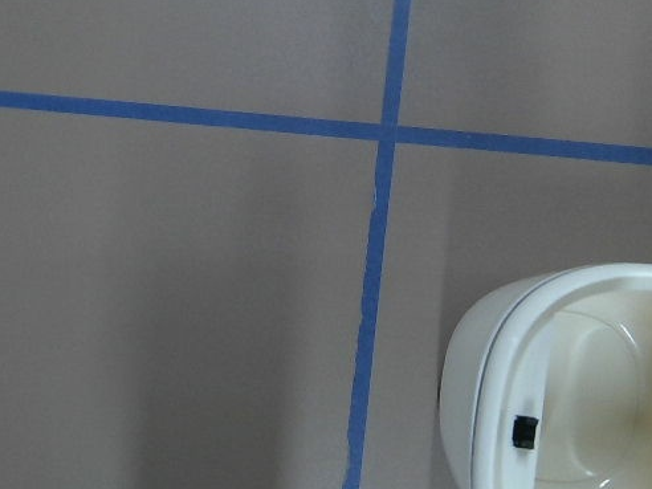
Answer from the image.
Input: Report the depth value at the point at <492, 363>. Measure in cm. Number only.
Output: 22.3
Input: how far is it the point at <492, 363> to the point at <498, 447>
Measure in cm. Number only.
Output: 3.0
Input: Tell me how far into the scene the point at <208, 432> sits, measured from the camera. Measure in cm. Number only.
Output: 35.6
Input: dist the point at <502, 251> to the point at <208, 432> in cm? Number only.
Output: 20.2
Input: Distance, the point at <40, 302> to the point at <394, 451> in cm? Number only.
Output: 22.8
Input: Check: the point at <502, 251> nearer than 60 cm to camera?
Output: Yes
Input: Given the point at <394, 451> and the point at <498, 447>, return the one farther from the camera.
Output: point at <394, 451>
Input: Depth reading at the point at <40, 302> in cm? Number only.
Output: 36.6
